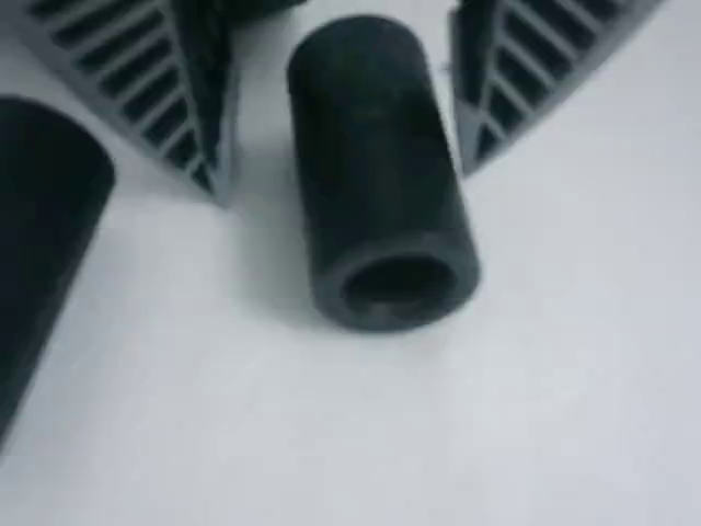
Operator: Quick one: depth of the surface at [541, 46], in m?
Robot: The surface at [541, 46] sits about 0.067 m away.
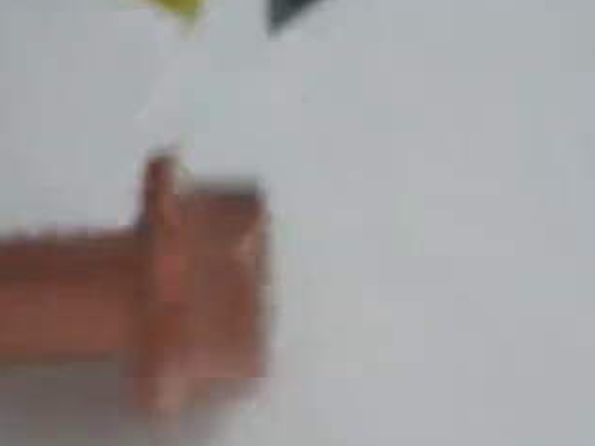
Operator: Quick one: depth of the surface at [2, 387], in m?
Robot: The surface at [2, 387] sits about 0.185 m away.
